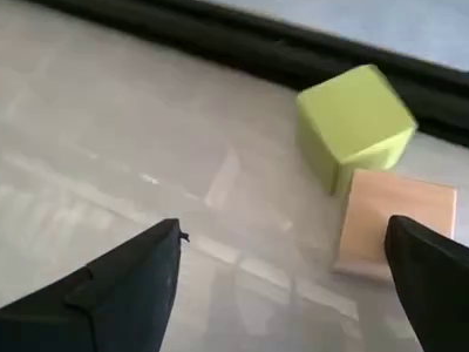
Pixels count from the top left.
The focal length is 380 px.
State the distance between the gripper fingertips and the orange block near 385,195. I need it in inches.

roughly 1.4 inches

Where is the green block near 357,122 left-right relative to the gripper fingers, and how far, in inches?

About 1.0 inches right.

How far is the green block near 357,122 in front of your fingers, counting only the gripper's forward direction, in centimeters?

The green block near 357,122 is 2.3 centimeters ahead.

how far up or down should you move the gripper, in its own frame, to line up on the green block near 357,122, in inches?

You'd move 1.1 inches up.

